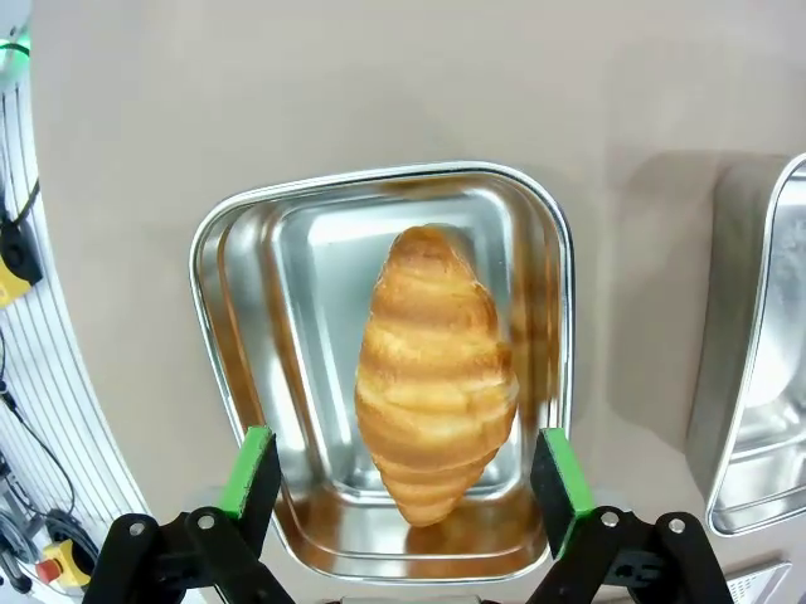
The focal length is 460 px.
The distance from the camera to the bread is 0.165 m.
The bread has a width of 0.064 m.
